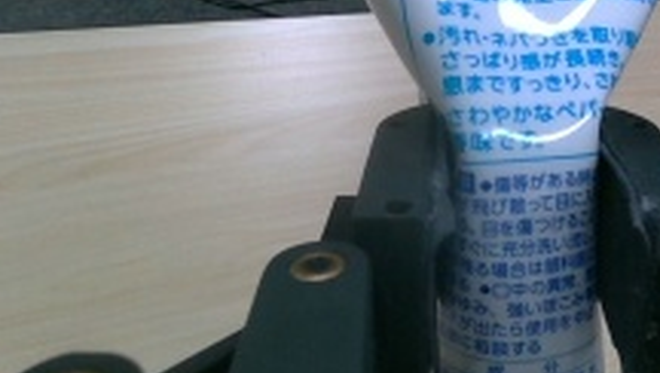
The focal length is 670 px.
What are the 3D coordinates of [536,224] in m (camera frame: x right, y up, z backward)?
(0.027, -0.005, -0.086)

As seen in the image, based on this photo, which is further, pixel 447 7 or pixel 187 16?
pixel 187 16

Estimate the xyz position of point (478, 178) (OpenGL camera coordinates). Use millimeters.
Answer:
(20, 1, -87)

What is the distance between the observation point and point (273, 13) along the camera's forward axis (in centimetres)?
146.9

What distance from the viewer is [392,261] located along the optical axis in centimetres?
7.6

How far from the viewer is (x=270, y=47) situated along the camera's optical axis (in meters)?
0.426

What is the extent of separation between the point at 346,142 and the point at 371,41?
96 mm

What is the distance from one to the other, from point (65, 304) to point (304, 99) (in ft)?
0.543

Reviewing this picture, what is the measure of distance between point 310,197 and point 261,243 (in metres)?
0.037

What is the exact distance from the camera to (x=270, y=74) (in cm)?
40.9

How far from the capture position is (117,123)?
37.1 cm

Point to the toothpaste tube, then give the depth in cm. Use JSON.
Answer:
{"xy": [511, 132], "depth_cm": 8.5}

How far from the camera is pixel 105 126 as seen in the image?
368 millimetres

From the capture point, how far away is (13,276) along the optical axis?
1.019 ft

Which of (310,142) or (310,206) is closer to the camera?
(310,206)

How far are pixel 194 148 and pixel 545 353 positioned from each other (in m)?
0.297

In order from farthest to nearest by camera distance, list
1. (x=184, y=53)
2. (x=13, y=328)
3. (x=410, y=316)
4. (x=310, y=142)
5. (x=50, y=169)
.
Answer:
(x=184, y=53) → (x=310, y=142) → (x=50, y=169) → (x=13, y=328) → (x=410, y=316)

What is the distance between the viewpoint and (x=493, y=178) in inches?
3.39
